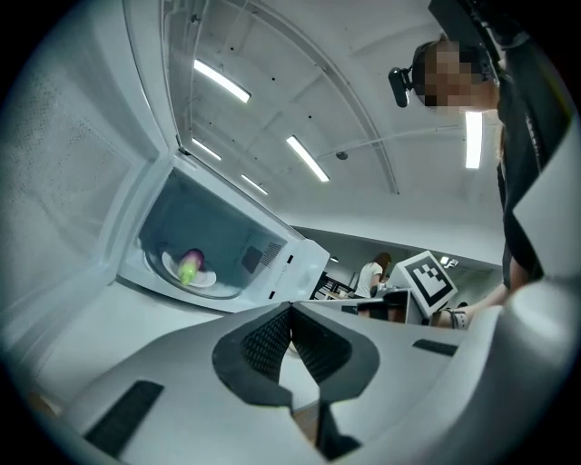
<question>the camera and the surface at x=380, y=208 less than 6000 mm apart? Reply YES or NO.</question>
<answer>YES</answer>
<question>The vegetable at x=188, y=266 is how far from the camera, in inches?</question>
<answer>7.3 in</answer>
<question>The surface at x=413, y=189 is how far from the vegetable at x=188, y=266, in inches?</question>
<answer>146.5 in</answer>
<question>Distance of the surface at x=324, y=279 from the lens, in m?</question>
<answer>3.038 m</answer>
